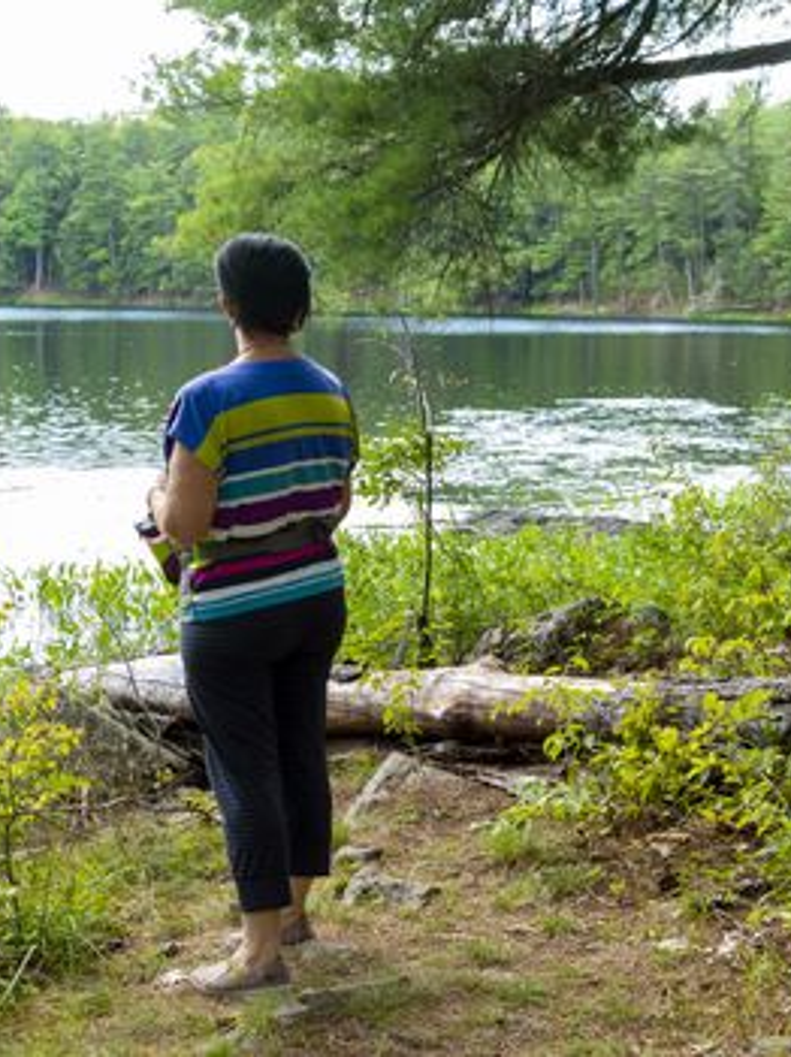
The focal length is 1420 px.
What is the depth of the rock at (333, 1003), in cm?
316.6
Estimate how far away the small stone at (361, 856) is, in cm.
418.4
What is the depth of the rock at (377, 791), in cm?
479.3
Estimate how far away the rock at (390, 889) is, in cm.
387.9
